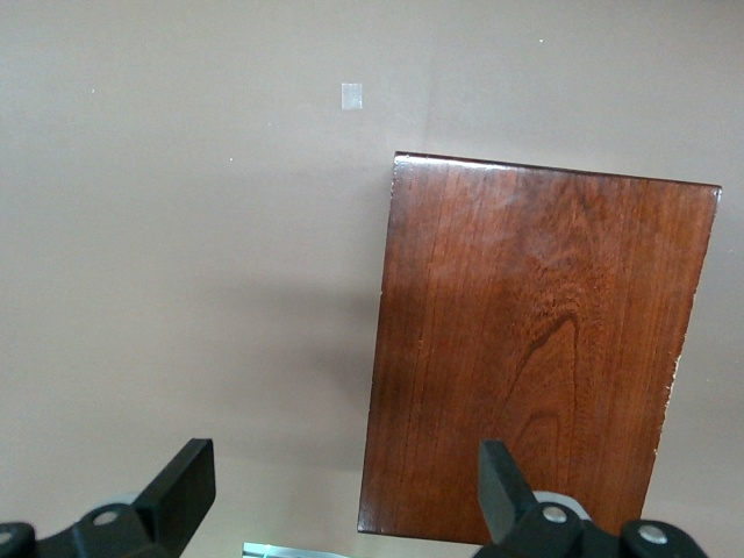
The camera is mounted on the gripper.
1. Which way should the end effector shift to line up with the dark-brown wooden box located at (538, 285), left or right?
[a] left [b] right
[b] right
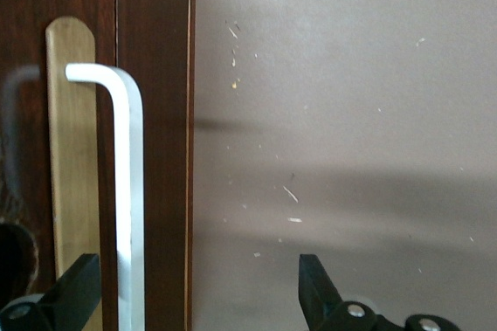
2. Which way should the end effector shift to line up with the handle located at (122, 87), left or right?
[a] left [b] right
[a] left
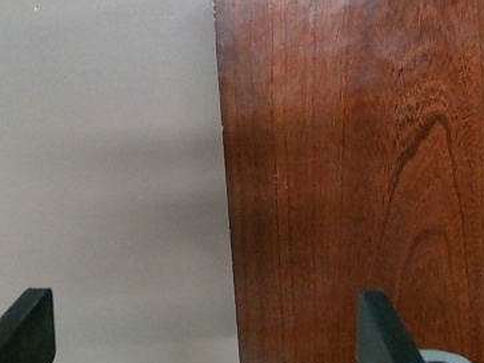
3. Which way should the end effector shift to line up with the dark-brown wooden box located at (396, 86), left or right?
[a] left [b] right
[b] right
